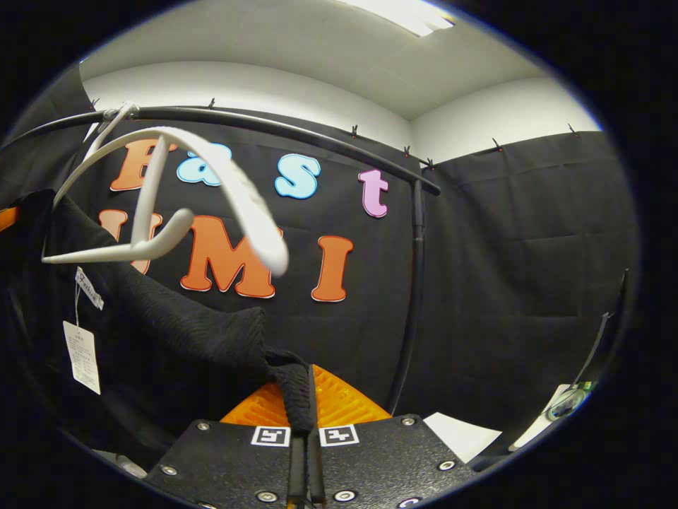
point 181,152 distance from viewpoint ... 73.4 cm.
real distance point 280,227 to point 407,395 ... 130.4 cm.
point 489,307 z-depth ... 89.6 cm.
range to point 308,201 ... 97.6 cm.
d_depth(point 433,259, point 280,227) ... 29.4 cm.
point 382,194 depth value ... 117.0 cm.
